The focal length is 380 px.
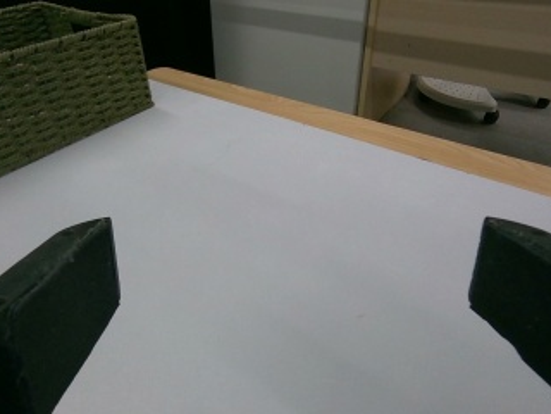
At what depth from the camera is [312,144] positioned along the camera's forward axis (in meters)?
0.445

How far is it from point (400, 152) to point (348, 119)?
13.0 centimetres

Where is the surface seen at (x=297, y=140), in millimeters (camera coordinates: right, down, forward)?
(25, -80, 453)

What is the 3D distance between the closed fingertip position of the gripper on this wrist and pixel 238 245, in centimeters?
20.9

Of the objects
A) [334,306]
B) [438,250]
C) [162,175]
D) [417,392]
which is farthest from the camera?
[162,175]

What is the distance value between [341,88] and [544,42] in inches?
26.77

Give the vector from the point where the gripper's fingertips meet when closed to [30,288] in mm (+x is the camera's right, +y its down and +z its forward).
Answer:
(-45, 7, -52)

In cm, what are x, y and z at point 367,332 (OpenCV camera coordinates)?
(6.1, 8.3, 25.3)

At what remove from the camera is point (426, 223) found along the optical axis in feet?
1.094

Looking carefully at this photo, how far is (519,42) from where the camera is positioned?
1.169 meters

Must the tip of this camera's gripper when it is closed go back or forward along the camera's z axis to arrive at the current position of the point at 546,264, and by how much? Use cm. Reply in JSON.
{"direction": "back", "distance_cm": 4.4}

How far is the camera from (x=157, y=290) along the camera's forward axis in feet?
0.924

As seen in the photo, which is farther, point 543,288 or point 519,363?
point 519,363

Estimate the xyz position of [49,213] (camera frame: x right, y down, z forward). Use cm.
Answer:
(-22.2, 0.6, 35.6)

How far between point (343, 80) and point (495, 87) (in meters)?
0.541

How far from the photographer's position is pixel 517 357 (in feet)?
0.778

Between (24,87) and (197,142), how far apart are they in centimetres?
19.5

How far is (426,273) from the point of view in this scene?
0.954 feet

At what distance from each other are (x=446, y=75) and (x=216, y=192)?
1.256 metres

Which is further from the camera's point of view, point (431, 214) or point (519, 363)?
point (431, 214)

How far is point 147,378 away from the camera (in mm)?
229

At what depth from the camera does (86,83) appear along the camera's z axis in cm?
45.1

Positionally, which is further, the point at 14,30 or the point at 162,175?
the point at 14,30

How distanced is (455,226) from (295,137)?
21.0 centimetres

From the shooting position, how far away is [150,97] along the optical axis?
534mm

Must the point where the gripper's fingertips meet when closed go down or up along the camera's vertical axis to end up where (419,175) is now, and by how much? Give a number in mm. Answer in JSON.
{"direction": "up", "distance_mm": 39}

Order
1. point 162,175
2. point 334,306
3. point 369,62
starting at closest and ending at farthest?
point 334,306
point 162,175
point 369,62
